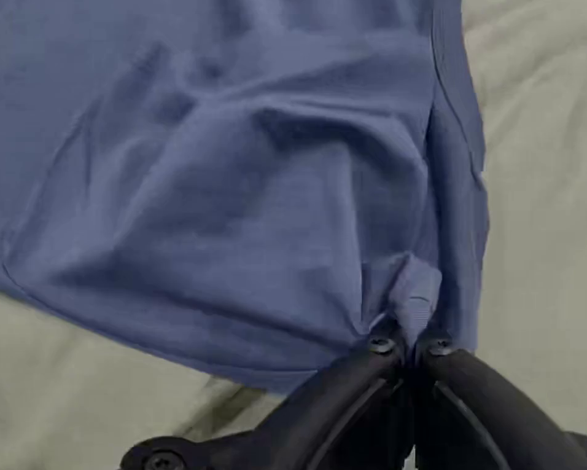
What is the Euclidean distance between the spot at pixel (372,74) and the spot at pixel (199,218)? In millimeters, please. 97mm or so.
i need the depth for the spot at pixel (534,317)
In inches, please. 4.6in from the camera.
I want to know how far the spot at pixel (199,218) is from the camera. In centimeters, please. The depth is 14.3cm.
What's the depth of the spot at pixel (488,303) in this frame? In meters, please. Close to 0.119m.
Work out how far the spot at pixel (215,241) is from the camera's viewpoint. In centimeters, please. Approximately 14.0cm.
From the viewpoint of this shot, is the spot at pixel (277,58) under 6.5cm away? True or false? False.
